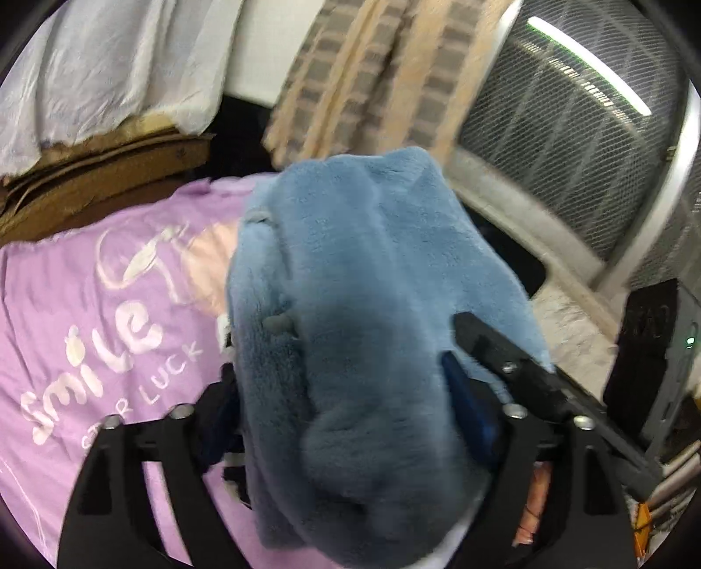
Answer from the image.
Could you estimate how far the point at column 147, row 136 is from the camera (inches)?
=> 15.3
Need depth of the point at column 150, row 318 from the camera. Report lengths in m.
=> 0.236
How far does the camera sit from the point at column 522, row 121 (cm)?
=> 46.2
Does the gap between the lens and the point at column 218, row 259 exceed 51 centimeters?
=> Nope.
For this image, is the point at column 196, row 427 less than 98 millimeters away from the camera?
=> Yep.
